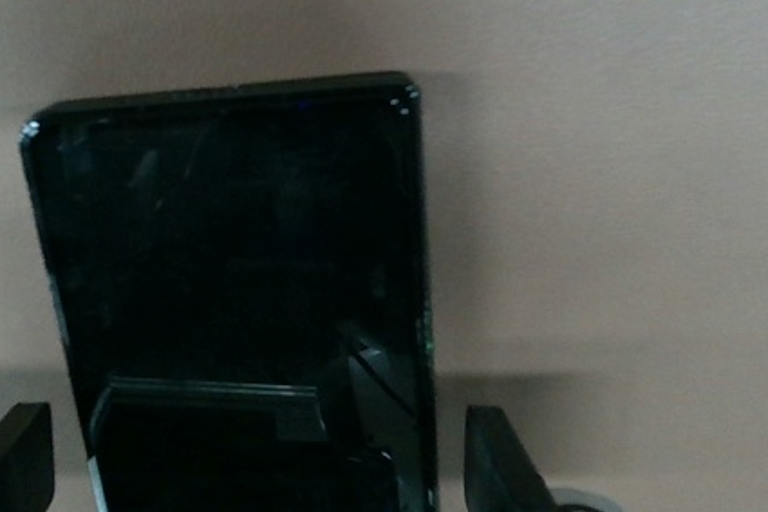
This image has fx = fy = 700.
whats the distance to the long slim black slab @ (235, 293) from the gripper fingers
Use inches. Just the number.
2.0
